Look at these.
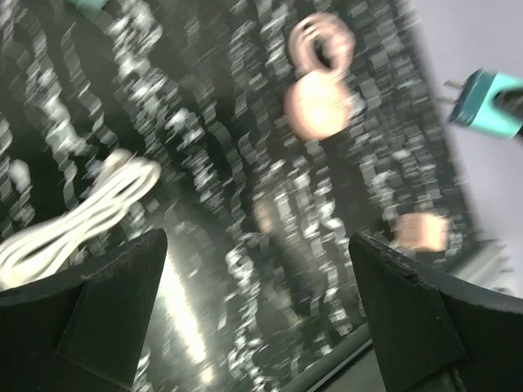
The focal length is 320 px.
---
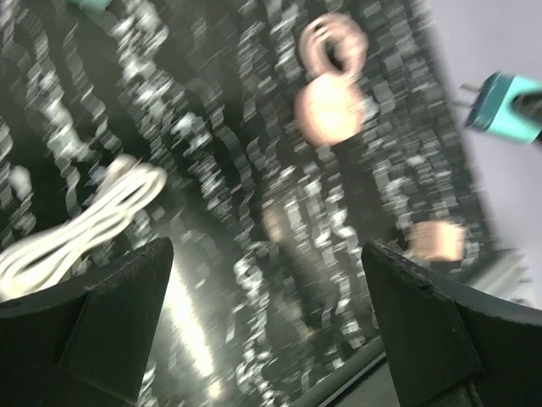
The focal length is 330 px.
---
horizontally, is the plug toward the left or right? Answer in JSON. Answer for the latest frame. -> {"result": "right"}
